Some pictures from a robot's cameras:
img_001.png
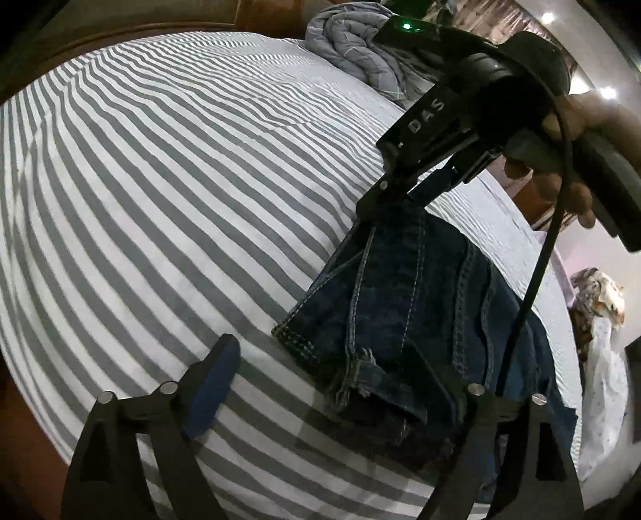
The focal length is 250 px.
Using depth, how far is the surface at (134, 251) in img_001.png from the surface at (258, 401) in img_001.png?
It comes to 10.6 cm.
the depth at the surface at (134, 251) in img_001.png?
That's 11.2 cm.
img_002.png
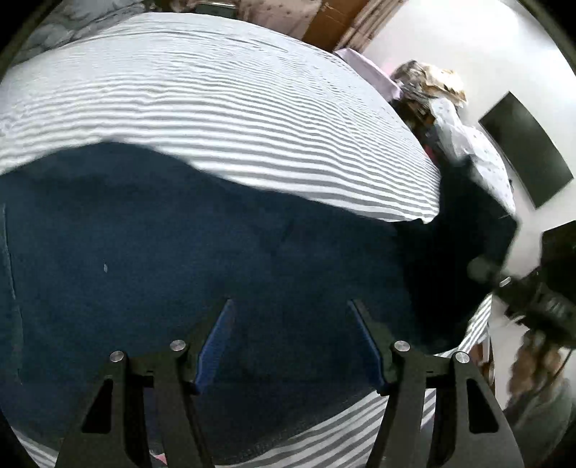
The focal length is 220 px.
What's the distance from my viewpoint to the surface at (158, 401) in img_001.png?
It's roughly 6.2 cm from the lens.
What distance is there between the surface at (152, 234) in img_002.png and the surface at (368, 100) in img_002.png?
84.3 cm or so.
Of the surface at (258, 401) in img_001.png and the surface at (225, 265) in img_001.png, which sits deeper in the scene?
The surface at (225, 265) in img_001.png lies farther out.
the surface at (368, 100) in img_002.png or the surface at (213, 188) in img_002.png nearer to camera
The surface at (213, 188) in img_002.png is closest.
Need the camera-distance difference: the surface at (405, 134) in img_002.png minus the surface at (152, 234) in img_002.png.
Approximately 53.9 cm.
